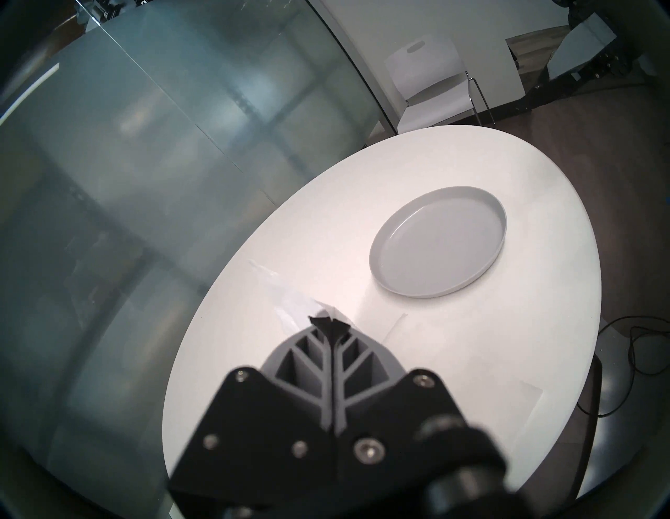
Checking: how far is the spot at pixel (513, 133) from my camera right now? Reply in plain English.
Roughly 148.7 centimetres.
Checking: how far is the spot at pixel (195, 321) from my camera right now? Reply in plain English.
Roughly 69.7 centimetres.
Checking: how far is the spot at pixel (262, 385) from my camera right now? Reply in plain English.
Roughly 7.4 centimetres.
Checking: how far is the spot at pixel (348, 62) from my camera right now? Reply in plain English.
Roughly 164.0 centimetres.
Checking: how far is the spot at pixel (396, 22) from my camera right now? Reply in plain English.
Roughly 139.5 centimetres.
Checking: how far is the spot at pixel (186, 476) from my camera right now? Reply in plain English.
Roughly 4.3 centimetres.
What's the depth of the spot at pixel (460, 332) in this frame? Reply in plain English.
It's 24.5 centimetres away.
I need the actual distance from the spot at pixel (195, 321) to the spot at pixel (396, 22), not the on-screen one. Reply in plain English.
Straight line: 200.6 centimetres.
